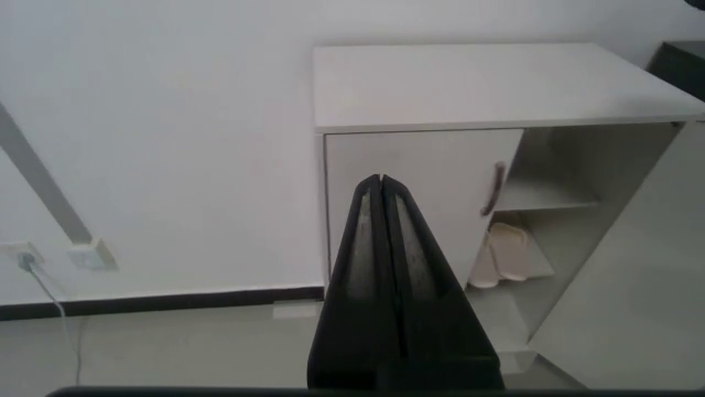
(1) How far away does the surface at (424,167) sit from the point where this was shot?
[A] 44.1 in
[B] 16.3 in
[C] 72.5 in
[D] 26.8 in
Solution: [B] 16.3 in
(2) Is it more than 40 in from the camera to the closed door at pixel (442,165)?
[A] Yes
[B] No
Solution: [B] No
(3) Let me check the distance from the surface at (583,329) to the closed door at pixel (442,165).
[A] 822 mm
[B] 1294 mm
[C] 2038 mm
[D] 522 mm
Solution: [D] 522 mm
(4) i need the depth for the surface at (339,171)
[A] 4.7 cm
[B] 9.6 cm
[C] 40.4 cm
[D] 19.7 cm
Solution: [C] 40.4 cm
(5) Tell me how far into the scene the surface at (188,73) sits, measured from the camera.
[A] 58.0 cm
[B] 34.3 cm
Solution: [A] 58.0 cm
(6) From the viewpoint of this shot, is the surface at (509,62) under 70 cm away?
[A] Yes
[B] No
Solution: [A] Yes
